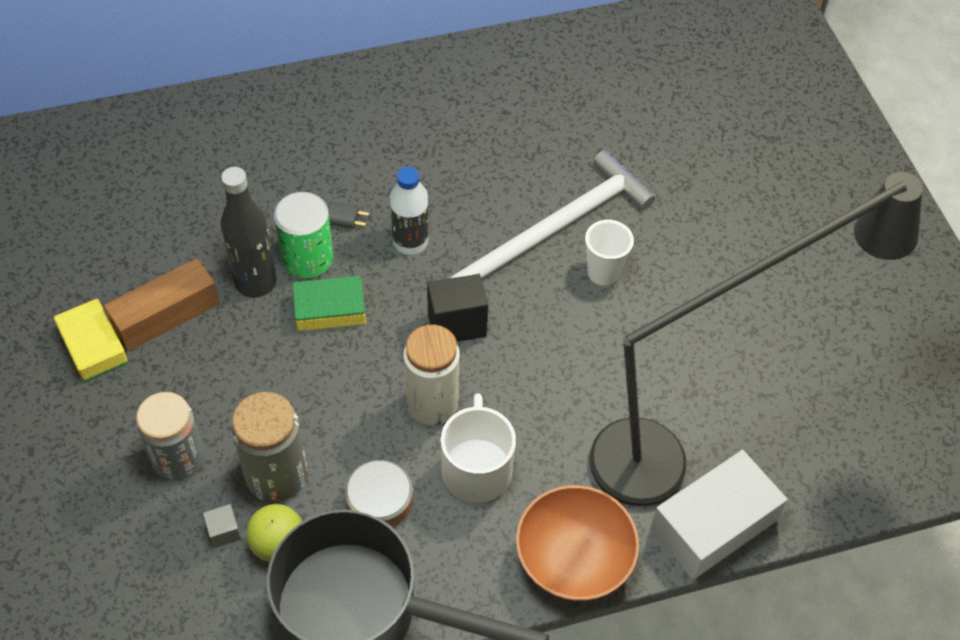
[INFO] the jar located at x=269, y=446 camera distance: 1.54m
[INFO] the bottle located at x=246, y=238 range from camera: 1.72m
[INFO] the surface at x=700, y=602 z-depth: 2.56m
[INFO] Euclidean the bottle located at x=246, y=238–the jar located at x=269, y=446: 0.32m
